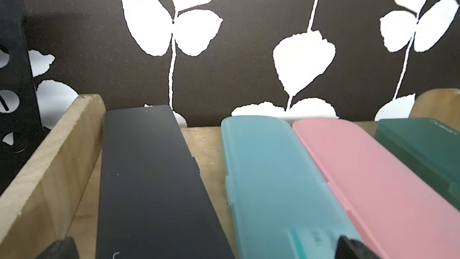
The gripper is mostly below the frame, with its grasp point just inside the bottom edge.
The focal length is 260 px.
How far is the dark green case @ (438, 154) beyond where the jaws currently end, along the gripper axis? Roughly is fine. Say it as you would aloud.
one hundred eighteen millimetres
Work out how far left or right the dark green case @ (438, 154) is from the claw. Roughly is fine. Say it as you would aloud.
right: one hundred ninety-six millimetres
